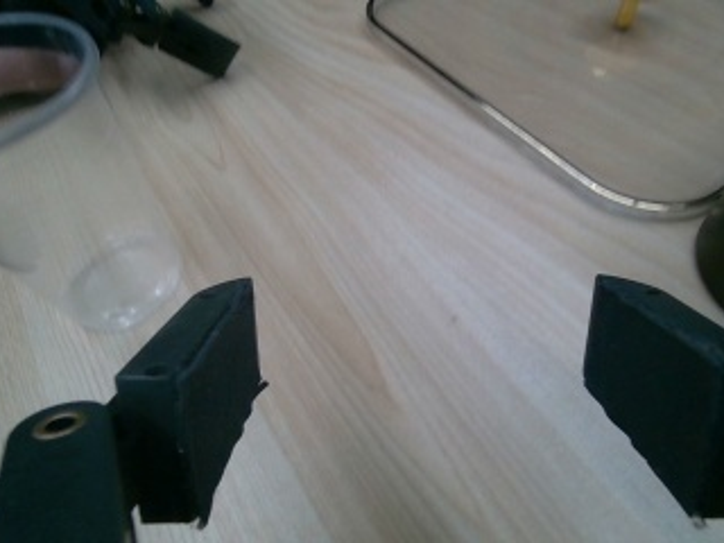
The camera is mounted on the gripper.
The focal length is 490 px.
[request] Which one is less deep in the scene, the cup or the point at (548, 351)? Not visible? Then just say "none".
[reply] the cup
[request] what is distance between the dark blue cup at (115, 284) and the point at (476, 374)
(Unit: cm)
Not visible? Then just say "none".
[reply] none
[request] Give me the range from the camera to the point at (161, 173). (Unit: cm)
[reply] 24.9cm
